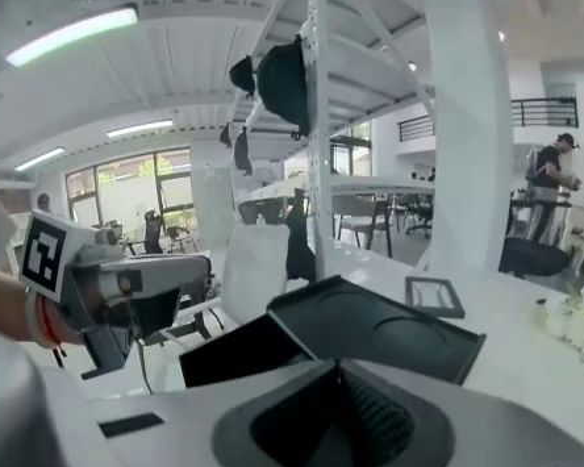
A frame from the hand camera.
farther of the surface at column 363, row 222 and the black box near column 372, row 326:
the surface at column 363, row 222
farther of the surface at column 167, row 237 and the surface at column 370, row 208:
the surface at column 167, row 237
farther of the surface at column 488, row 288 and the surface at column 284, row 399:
the surface at column 488, row 288
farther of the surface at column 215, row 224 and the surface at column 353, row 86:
the surface at column 215, row 224
